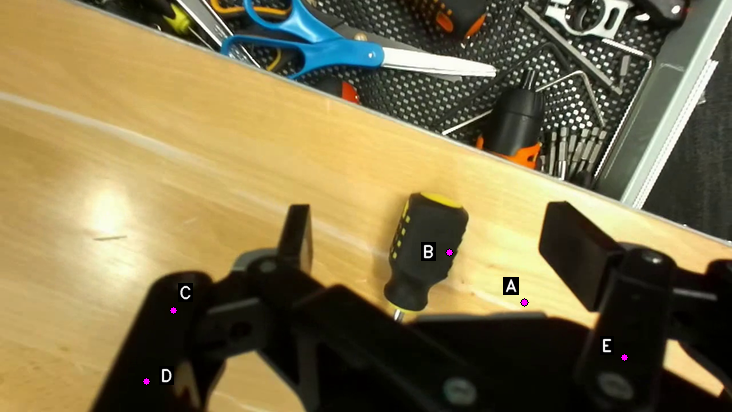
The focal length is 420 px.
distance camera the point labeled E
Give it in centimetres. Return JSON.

{"value_cm": 7.2}

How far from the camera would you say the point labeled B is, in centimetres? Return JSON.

{"value_cm": 24.6}

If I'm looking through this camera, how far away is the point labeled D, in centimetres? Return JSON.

{"value_cm": 7.2}

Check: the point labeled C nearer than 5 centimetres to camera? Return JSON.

{"value": false}

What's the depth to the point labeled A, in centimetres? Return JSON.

{"value_cm": 26.9}

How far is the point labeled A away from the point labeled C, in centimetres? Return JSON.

{"value_cm": 23.1}

